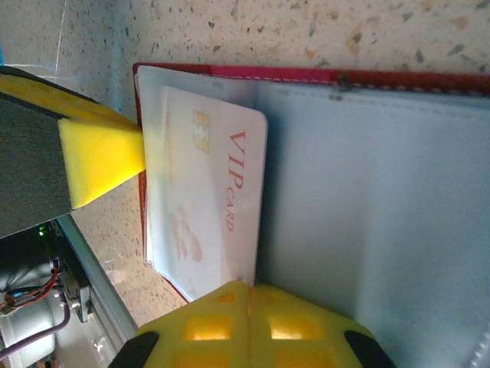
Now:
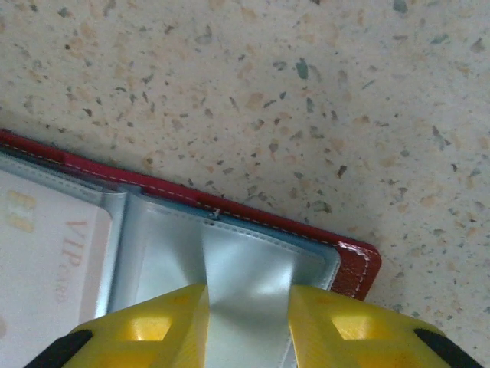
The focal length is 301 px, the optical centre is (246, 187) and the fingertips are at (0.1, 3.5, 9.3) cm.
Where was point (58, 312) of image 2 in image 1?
[230, 242]
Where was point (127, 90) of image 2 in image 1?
out of view
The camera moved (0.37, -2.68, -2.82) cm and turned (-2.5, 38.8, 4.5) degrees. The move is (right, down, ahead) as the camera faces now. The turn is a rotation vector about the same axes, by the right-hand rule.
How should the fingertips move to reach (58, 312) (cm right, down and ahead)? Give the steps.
Same point in image 1: (230, 242)
Lens distortion: small
With the camera's turn undone = (230, 242) rotated by (2.5, -38.8, -4.5) degrees = (-15, 255)
Shift in x = -15 - 58 = -73 px
Pixels from centre = -15 - 246 = -261 px
Depth = (focal length * move right - pixels from centre * move ahead) / shift = (301 * 0.37 - (-261) * (-2.82)) / (-73) = (111.37 - 736.02) / (-73) = -624.65 / (-73) = 8.6 cm
Right of the camera = (x - centre x) * depth / focal length = (58 - 246) * 8.6 / 301 = -5.4 cm
Down from the camera = (y - centre y) * depth / focal length = (312 - 187) * 8.6 / 301 = 3.6 cm
Offset = (right, down, depth) - fingertips = (-5.4, 3.6, 8.6) - (0.1, 3.5, 9.3) = (-5.5, 0.1, -0.7) cm
Would closing now pinch that exact spot? no
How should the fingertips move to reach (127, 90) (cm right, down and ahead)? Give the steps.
Same point in image 1: out of view, so can't triangulate
Depth ≈ 8.6 cm
Right of the camera = (x - centre x) * depth / focal length = (127 - 246) * 8.6 / 301 = -3.4 cm
Down from the camera = (y - centre y) * depth / focal length = (90 - 187) * 8.6 / 301 = -2.8 cm
Offset = (right, down, depth) - fingertips = (-3.4, -2.8, 8.6) - (0.1, 3.5, 9.3) = (-3.5, -6.3, -0.7) cm
Would closing now pinch that exact spot? no
